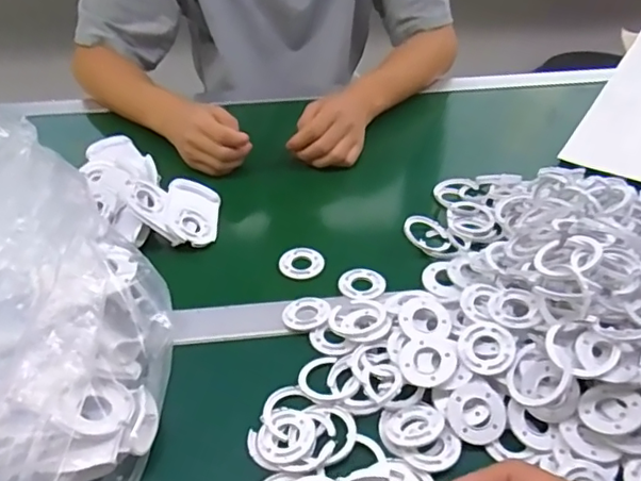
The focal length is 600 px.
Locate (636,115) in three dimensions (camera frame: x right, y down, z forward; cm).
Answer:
(45.5, -18.0, 86.2)

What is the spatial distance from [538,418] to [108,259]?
14.31 inches

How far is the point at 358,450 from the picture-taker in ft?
1.452

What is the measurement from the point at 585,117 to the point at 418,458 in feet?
1.911

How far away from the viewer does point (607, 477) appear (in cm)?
41.7

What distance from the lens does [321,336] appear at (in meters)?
0.530

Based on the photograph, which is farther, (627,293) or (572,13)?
(572,13)

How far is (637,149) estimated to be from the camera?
0.832 metres

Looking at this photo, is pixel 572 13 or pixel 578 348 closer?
pixel 578 348

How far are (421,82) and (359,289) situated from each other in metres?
0.412

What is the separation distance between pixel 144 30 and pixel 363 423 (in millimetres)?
662

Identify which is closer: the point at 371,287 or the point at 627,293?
the point at 627,293

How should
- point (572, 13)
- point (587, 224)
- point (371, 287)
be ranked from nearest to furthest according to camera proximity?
1. point (587, 224)
2. point (371, 287)
3. point (572, 13)

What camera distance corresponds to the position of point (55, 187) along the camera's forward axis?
49.4cm

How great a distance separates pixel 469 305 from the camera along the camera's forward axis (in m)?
0.502

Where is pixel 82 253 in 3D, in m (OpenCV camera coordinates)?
(-0.178, 0.010, 0.449)

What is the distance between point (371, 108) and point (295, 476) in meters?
0.503

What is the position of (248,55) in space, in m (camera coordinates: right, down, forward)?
(-0.112, -0.288, 0.935)

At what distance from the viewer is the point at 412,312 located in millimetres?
510

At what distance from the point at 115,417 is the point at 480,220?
415mm

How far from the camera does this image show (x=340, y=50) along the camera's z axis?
0.923 meters

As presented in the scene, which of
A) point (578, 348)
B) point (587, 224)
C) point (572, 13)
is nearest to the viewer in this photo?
point (578, 348)

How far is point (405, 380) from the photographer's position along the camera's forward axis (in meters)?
0.470
